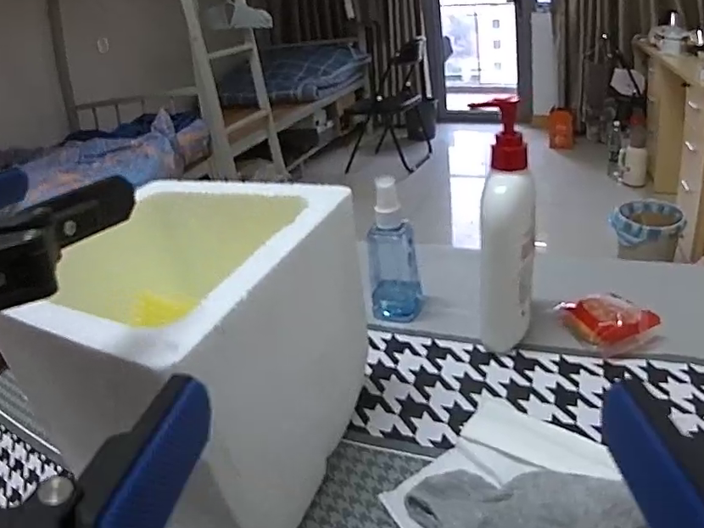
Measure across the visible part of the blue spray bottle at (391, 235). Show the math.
Physical size ≈ 13.4 cm
Edge pixels: (387, 175), (398, 323)
Apparent size = √((398 − 387)² + (323 − 175)²) = 148 px
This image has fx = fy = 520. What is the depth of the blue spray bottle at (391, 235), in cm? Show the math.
Depth = focal length × physical size / apparent size = 520 × 13.4 / 148 = 47.1 cm
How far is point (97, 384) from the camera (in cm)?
19.3
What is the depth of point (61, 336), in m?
0.188
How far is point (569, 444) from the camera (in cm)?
30.0
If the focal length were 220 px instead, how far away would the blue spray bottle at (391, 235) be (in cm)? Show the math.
Depth = focal length × physical size / apparent size = 220 × 13.4 / 148 = 19.9 cm
